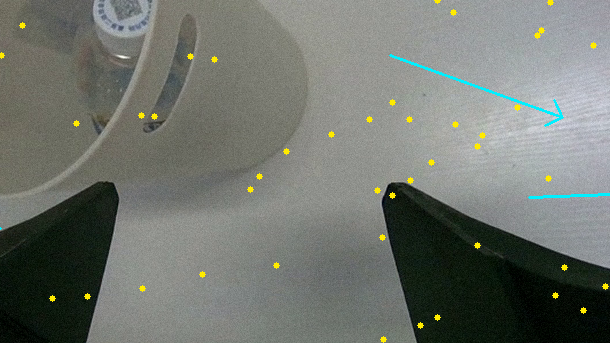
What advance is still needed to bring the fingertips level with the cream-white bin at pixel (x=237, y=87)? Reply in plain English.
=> Looks like 4.7 in.
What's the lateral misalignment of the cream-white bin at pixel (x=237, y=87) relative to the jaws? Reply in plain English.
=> Just about 0.3 in left.
